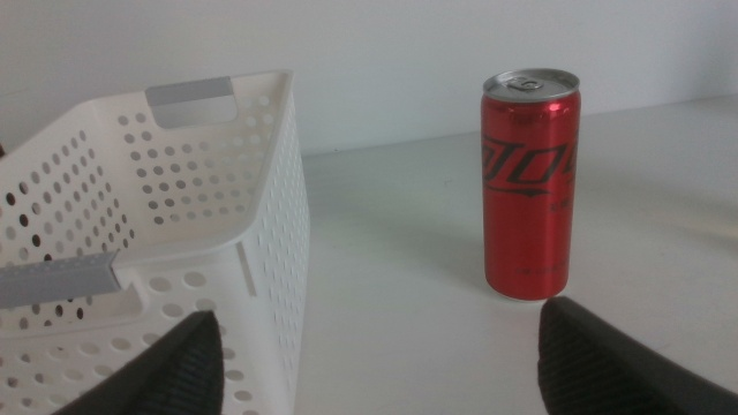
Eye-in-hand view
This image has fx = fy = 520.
closest between the spot at 541,200 and the spot at 697,17: the spot at 541,200
closest between the spot at 464,166 and the spot at 310,338: the spot at 310,338
closest between the spot at 147,231 and the spot at 369,120: the spot at 147,231
lens-to-spot at 189,24 distance: 0.551 m
